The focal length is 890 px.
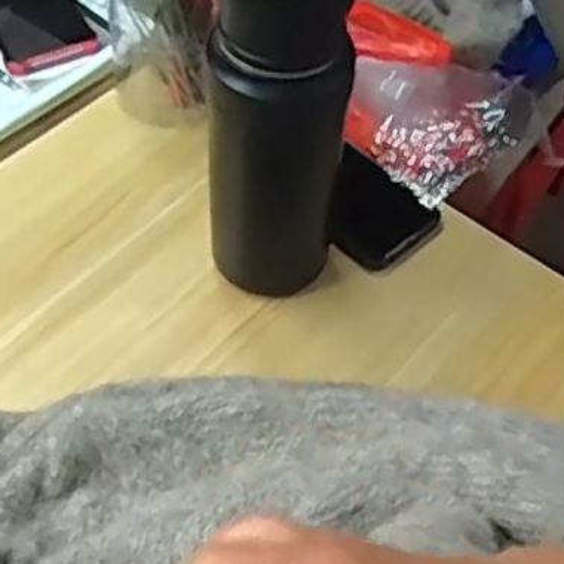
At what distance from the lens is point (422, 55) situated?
75.9cm

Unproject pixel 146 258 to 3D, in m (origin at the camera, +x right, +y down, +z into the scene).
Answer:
(-0.099, -0.017, 0.657)

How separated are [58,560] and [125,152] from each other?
362 millimetres

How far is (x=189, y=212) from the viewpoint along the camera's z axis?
669mm

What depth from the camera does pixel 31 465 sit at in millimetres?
479

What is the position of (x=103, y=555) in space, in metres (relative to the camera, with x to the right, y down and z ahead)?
(-0.082, 0.125, 0.406)

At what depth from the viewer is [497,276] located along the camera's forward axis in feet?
2.137

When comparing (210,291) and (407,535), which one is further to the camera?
(210,291)

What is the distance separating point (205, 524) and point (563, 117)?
454mm

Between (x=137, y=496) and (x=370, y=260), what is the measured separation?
9.71 inches

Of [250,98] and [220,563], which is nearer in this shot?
[220,563]

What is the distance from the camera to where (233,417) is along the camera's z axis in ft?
1.670

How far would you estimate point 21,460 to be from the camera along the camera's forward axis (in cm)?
47.9

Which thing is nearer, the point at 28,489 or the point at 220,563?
the point at 220,563

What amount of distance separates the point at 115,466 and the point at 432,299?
26.2 cm

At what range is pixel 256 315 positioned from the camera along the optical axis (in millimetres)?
618

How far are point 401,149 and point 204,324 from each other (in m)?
0.208

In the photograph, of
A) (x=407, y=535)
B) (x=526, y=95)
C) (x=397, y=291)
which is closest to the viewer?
(x=407, y=535)

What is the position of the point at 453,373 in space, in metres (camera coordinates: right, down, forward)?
(0.115, 0.061, 0.599)

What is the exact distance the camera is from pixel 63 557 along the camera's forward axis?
1.354 feet

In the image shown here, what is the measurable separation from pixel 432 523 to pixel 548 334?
28.6cm

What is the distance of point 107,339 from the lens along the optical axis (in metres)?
0.634

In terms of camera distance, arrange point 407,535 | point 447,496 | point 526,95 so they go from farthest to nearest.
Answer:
point 526,95 → point 447,496 → point 407,535
